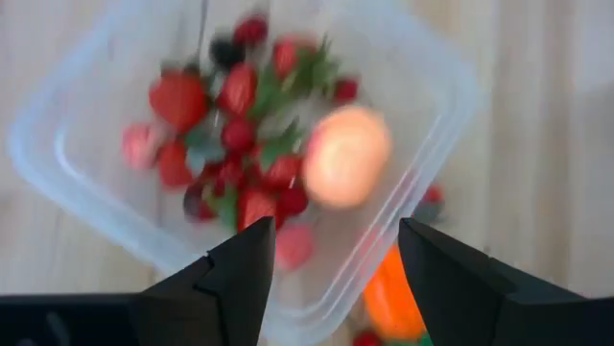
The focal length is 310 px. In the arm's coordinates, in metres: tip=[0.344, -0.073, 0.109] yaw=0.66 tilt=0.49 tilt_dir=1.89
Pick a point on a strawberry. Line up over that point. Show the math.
Strawberry: pixel (177, 96)
Where the gripper would land: (301, 222)
Error right in the image ≈ -0.075 m
Error up in the image ≈ 0.073 m
Image right, in the arm's axes = (cos(yaw), sin(yaw)) = (cos(0.66), sin(0.66)) = (0.790, 0.613)
Image up, in the arm's axes = (-sin(yaw), cos(yaw)) = (-0.613, 0.790)
Move = error right × image right + error up × image up = -0.075 × (0.790, 0.613) + 0.073 × (-0.613, 0.790) = (-0.104, 0.012) m
Target = tip + move = (0.344, -0.073) + (-0.104, 0.012) = (0.240, -0.061) m
Length of the move = √((-0.104)² + 0.012²) = 0.105 m
Lined up before moving (within 0.02 m)? 0.105 ≥ 0.02, so no
